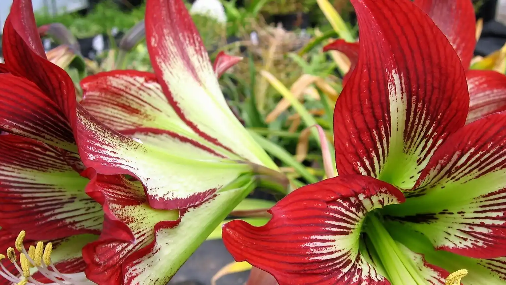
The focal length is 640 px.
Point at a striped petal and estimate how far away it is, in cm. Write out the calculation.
Pixel: (318, 244)
Opposite edges: (236, 260), (402, 201)
Span in pixels = √((402 - 236)² + (260 - 201)²) = 176 px
Actual span ≈ 6.2 cm
Depth = focal length × actual span / span in pixels = 640 × 6.2 / 176 = 22.5 cm
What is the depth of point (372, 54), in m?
0.224
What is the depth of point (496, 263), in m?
0.242
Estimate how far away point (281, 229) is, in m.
0.220
